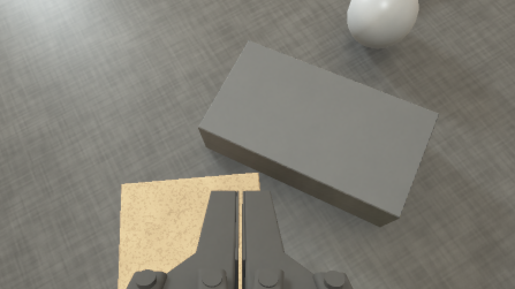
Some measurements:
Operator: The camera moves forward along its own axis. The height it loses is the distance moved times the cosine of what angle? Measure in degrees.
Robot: 22
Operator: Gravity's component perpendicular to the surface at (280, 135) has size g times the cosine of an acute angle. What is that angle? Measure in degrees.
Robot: 0
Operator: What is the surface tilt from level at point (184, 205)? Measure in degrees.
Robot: 0
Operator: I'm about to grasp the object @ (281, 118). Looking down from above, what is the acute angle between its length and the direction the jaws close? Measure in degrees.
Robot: 26
